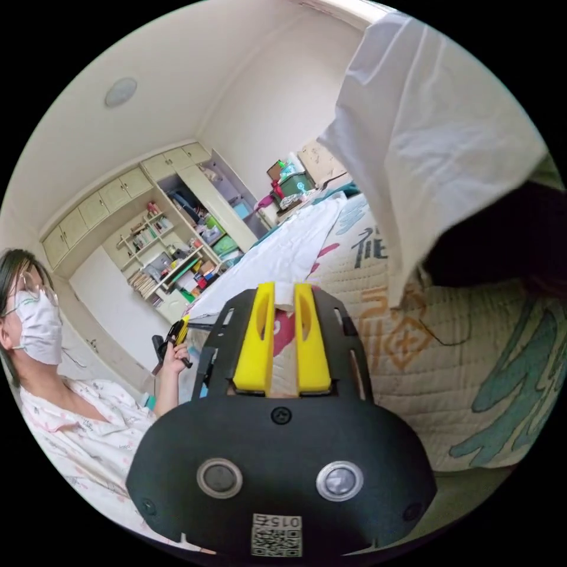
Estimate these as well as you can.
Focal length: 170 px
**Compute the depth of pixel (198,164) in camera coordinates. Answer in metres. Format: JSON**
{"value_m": 3.72}

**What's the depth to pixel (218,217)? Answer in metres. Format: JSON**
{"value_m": 4.26}

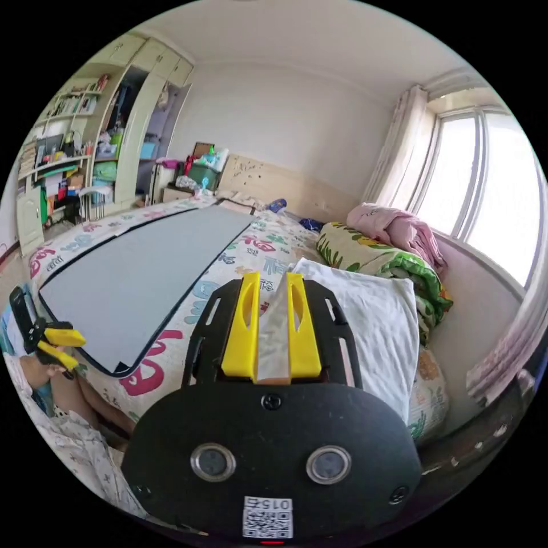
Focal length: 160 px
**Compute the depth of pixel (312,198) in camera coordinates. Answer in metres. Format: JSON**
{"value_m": 3.17}

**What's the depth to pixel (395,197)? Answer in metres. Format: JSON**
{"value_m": 1.93}

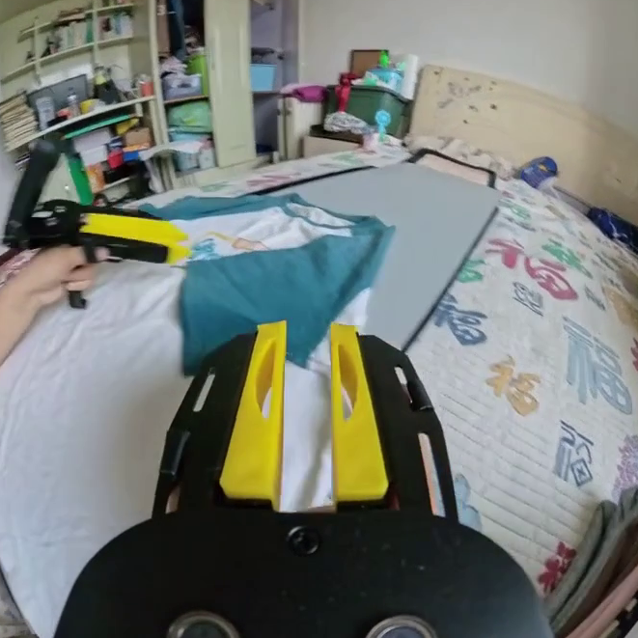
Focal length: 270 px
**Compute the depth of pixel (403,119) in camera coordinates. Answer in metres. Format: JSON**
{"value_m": 2.73}

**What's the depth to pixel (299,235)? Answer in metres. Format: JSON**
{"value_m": 0.67}

